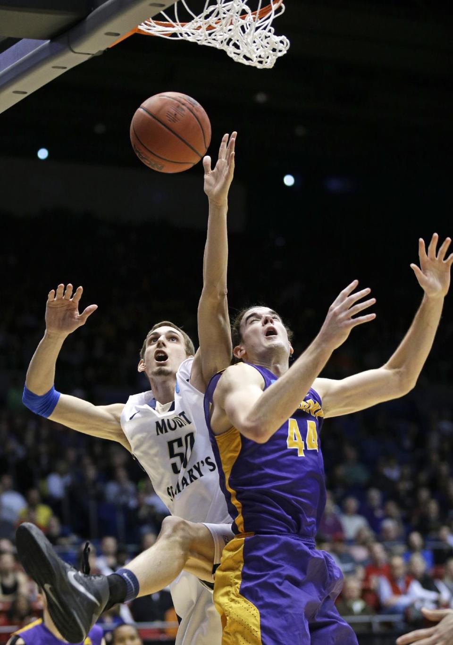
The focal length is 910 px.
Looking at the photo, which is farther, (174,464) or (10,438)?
(10,438)

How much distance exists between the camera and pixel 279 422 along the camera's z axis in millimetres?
3109

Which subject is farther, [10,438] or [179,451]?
[10,438]

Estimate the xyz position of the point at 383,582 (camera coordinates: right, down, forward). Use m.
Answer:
(1.57, 2.59, 9.09)

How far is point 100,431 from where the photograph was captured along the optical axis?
4594 millimetres

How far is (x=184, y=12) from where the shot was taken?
10258mm

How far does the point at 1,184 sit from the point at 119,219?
2.06 metres

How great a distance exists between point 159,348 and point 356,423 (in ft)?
33.0

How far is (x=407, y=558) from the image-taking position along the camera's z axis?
9.96 meters

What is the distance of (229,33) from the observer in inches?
171

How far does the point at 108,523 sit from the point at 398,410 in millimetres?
6325

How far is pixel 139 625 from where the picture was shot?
7438 mm

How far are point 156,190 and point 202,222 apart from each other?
3.27ft

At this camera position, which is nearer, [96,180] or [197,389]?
[197,389]

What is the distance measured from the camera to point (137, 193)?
1591 cm

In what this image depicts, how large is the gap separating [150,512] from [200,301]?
656 cm

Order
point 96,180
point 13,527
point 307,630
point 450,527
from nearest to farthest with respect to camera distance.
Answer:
point 307,630
point 13,527
point 450,527
point 96,180

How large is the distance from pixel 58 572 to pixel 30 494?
706 centimetres

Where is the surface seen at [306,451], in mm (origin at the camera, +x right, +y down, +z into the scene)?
(312, 499, 3525)

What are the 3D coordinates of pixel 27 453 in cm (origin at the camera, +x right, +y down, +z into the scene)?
(-235, 154, 1074)

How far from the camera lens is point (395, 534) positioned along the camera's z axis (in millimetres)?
10602

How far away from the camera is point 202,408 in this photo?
4062 millimetres

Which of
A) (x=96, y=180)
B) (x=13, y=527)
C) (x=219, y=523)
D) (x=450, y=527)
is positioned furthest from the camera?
(x=96, y=180)
